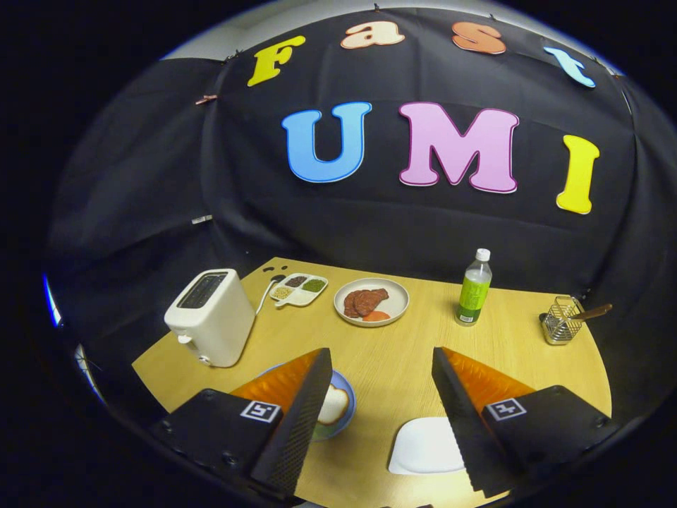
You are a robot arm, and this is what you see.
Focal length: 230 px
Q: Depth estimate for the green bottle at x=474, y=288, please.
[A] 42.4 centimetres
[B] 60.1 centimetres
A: [A] 42.4 centimetres
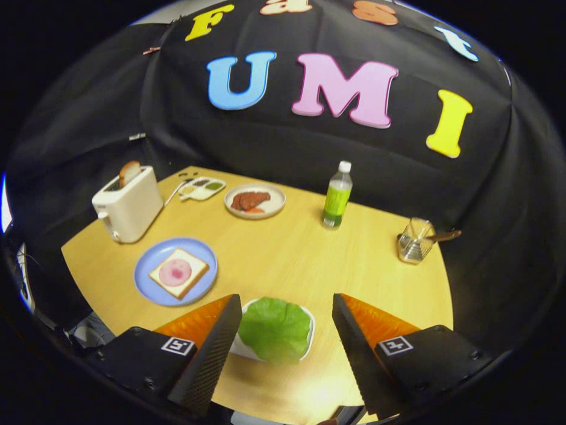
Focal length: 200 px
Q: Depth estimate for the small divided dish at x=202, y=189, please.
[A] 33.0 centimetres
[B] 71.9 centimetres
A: [B] 71.9 centimetres
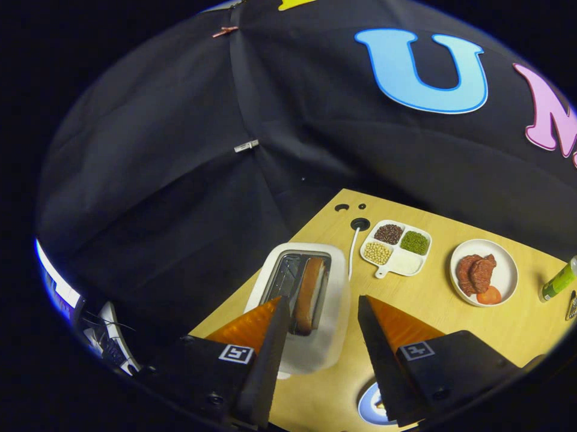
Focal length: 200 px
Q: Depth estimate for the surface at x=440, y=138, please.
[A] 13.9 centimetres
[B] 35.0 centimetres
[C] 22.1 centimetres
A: [B] 35.0 centimetres
